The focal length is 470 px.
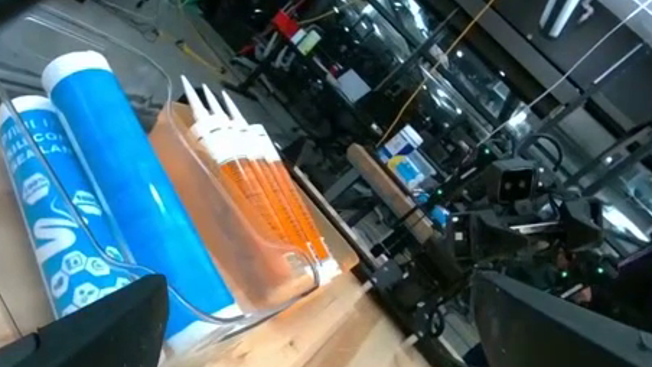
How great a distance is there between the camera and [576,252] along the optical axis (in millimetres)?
561

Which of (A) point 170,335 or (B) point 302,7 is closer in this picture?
(A) point 170,335

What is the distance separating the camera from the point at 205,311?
27.4 cm

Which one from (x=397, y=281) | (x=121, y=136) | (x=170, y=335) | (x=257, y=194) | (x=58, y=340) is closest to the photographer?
(x=58, y=340)

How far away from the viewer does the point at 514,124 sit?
397.7 cm

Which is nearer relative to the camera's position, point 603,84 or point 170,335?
point 170,335

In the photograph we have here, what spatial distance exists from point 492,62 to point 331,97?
4.615 feet

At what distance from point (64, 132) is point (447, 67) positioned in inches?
160.35

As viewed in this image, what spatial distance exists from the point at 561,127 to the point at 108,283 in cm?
418.0

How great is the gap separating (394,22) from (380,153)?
2320 millimetres

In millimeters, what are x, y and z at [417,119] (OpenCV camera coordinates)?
(775, -546, 4169)

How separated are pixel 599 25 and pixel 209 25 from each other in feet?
10.836

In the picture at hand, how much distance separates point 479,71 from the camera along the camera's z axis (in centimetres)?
403.2

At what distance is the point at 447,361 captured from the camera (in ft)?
2.438

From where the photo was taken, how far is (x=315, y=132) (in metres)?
4.601

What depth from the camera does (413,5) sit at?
4.137 m

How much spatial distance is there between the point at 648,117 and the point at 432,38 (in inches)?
68.07

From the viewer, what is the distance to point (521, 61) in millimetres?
3957

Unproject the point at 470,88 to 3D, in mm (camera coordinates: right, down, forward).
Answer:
(1183, -774, 4049)

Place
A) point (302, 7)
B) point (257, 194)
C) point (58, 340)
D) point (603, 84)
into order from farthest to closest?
1. point (302, 7)
2. point (603, 84)
3. point (257, 194)
4. point (58, 340)

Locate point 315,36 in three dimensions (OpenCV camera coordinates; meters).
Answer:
(-0.112, -1.327, 4.362)

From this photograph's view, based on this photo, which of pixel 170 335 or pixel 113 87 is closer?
pixel 170 335

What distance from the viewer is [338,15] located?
4294 millimetres
